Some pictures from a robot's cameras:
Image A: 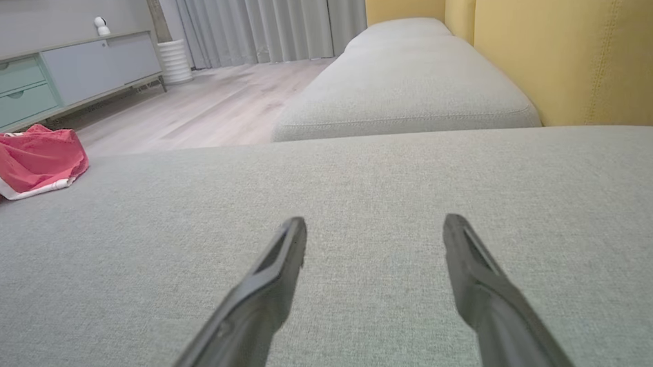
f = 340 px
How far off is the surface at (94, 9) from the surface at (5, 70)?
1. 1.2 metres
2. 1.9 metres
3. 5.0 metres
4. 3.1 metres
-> 1.
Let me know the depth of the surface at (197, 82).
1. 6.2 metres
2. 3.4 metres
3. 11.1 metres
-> 2.
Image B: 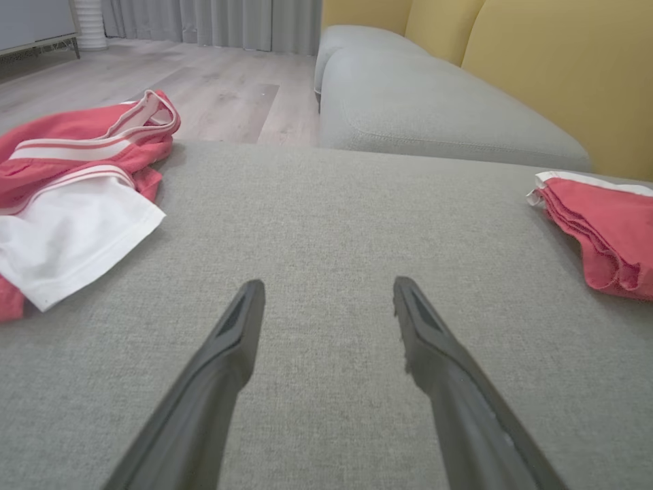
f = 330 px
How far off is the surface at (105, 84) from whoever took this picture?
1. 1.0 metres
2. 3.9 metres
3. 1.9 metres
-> 3.
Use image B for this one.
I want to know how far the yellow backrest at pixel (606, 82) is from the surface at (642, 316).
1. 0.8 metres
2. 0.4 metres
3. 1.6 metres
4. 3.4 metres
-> 1.
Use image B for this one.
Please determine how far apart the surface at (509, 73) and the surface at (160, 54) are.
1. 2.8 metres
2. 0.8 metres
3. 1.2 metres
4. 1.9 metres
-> 1.
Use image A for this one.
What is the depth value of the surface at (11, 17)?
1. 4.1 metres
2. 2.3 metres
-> 2.
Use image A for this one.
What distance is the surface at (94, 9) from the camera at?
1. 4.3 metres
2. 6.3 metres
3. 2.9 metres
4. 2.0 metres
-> 3.
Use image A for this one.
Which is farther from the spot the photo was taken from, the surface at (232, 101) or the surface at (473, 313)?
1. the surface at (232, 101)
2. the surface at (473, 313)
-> 1.
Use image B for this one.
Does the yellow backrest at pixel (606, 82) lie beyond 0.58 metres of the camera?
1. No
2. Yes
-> 2.
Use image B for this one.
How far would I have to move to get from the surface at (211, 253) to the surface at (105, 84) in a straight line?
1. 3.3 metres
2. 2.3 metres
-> 2.
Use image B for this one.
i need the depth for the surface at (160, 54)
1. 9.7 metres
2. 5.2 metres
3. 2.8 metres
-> 3.
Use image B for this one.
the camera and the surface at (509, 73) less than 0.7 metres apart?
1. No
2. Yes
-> 1.
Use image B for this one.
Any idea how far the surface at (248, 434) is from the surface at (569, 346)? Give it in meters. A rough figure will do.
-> 0.2 metres.
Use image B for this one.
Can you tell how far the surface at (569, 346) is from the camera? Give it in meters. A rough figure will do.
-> 0.2 metres.
